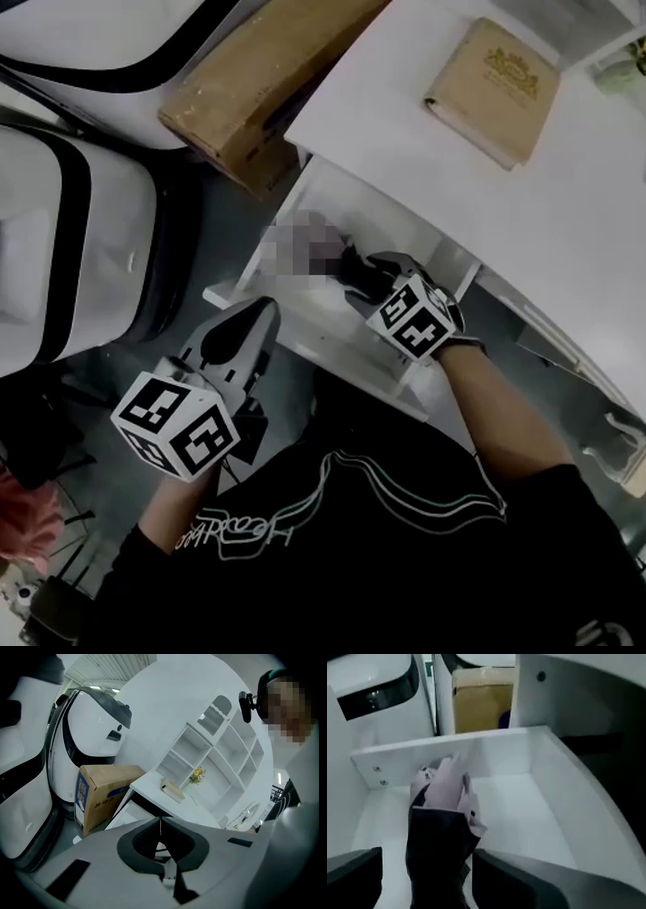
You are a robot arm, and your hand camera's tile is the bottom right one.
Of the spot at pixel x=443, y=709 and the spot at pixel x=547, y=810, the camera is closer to the spot at pixel x=547, y=810.
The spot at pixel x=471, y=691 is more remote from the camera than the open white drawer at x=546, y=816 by 3.0 in.
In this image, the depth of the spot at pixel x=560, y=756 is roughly 8.6 in.
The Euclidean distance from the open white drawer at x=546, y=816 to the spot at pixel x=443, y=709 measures 25.8 in.
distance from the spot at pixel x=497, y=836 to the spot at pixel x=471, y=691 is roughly 11.0 in
